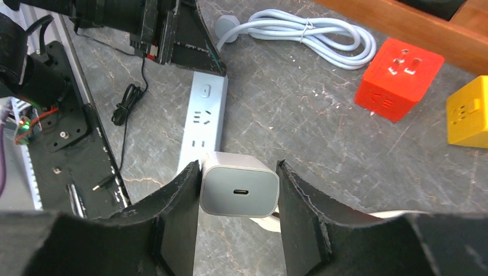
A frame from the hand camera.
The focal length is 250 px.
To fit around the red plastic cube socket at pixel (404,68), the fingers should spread 0.06 metres.
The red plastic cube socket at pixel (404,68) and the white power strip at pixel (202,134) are 0.24 metres apart.
